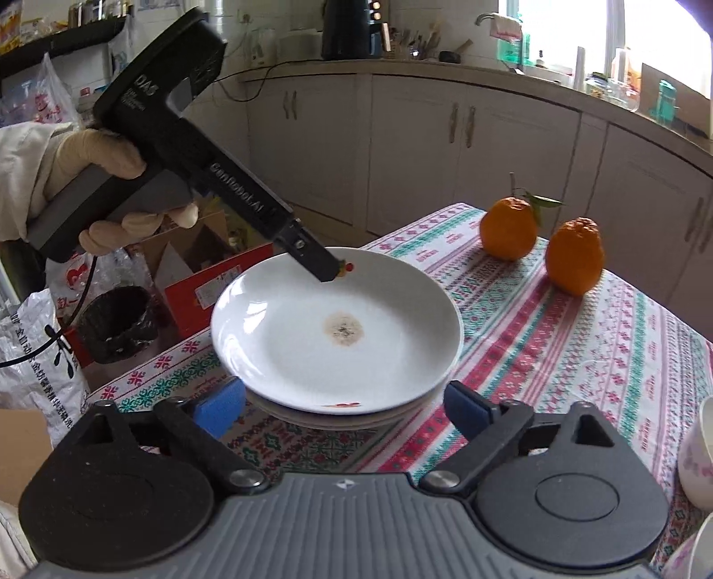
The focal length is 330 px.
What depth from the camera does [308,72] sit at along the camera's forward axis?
1.178 metres

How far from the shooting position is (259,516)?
0.146 feet

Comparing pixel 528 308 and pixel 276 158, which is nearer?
pixel 528 308

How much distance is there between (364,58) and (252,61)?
2.419 feet

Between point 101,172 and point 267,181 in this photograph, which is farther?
point 267,181

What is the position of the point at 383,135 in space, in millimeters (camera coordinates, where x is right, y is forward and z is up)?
(143, 1146, 648)

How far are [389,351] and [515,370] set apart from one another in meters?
0.115

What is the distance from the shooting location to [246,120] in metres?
1.593

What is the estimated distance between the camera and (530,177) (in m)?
0.857

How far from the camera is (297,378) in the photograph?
230mm

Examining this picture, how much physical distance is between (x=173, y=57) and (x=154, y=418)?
177 millimetres

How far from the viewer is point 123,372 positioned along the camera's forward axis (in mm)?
723

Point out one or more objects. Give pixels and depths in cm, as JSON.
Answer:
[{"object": "black bin", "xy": [118, 323], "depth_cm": 83.8}]

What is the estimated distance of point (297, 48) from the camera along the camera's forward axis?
122.5 cm

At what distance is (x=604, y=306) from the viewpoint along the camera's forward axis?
1.086 ft

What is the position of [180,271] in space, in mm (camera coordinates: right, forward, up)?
(-448, 821, 91)

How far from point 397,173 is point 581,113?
729 mm

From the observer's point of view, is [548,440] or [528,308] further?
[528,308]
